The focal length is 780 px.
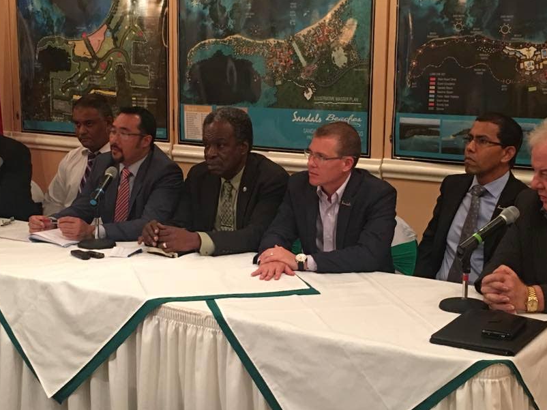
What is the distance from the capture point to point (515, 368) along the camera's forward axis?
81.5 inches

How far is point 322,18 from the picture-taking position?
449cm

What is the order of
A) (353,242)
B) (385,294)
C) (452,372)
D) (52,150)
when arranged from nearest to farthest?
1. (452,372)
2. (385,294)
3. (353,242)
4. (52,150)

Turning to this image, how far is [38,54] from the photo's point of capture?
576cm

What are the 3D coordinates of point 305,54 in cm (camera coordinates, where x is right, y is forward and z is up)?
(18, 457, 87)

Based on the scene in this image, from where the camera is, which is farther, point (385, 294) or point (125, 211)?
point (125, 211)

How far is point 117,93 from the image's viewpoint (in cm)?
538

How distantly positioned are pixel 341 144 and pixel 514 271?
911 mm

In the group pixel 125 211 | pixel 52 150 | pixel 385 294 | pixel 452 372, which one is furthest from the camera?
pixel 52 150

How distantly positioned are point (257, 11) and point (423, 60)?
1111 mm

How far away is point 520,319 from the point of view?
235 centimetres

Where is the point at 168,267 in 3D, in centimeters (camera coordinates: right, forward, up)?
(-42, 309, -24)

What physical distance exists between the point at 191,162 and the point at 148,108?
496mm

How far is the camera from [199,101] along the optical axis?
503 centimetres

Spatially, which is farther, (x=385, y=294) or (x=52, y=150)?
(x=52, y=150)

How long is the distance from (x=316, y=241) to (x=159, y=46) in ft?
7.40

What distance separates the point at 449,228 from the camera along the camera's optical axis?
11.9 feet

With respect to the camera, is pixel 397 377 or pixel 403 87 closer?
pixel 397 377

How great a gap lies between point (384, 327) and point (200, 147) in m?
2.92

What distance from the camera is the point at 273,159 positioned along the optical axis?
186 inches

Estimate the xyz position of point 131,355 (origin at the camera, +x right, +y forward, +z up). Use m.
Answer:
(-0.49, 2.69, -0.52)

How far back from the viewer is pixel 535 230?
2.78 meters

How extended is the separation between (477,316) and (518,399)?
0.34 metres
